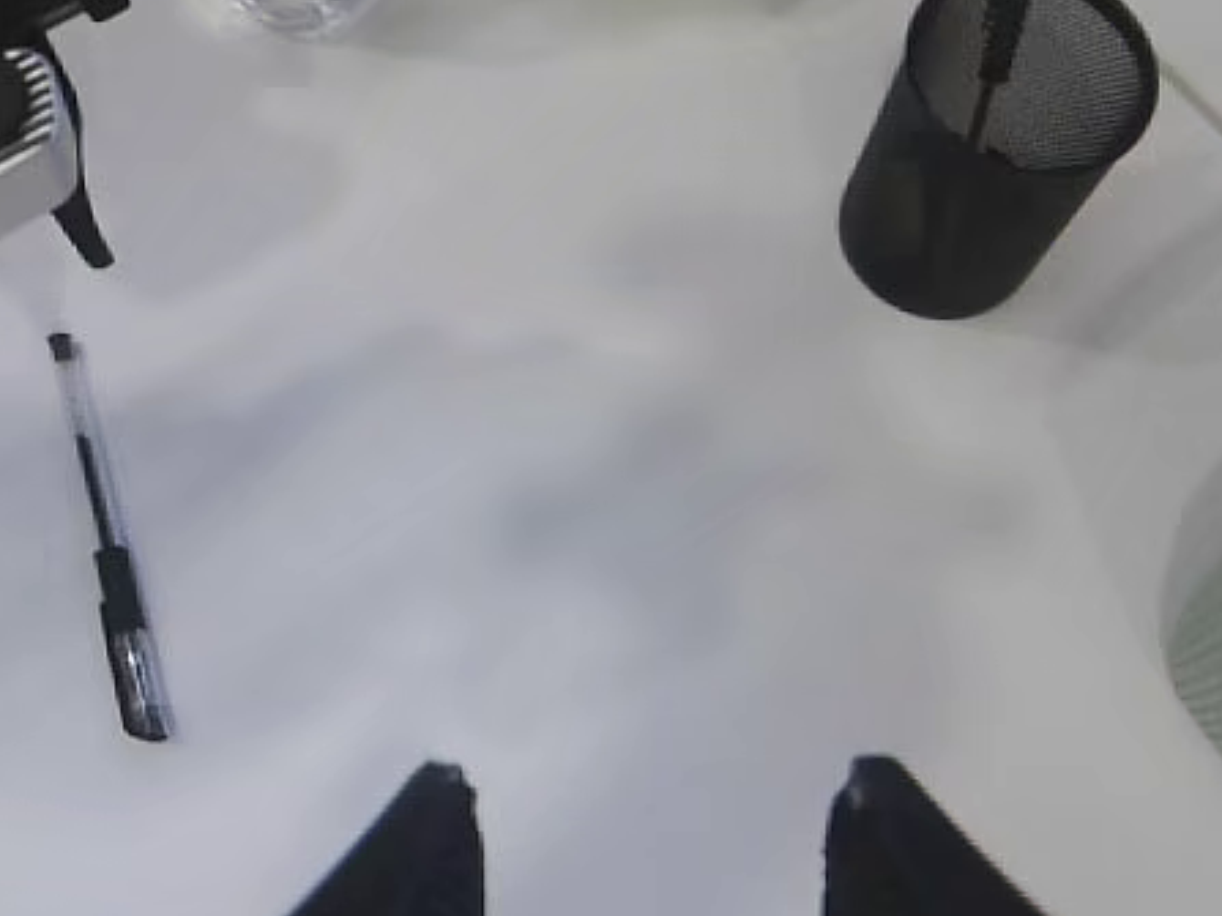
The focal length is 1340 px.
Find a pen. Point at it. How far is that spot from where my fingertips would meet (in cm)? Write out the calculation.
Where the fingertips would meet: pixel (648, 797), depth ≈ 12.1 cm
Pen: pixel (129, 649), depth ≈ 44.6 cm
Forward = object depth − fingertip depth = 44.6 − 12.1 = 32.5 cm
Right of the fingertips ≈ -17.4 cm
Down from the fingertips ≈ 1.9 cm
Total distance = √(forward² + right² + down²) = √(32.5² + (-17.4)² + 1.9²) = 36.9 cm
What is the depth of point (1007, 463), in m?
0.501
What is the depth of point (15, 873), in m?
0.426
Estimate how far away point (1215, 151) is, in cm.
55.4
